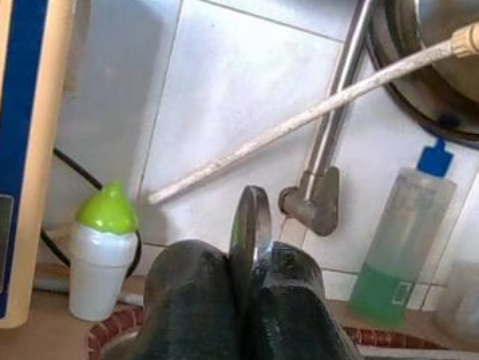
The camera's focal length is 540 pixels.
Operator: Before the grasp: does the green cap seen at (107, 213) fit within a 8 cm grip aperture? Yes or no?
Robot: yes
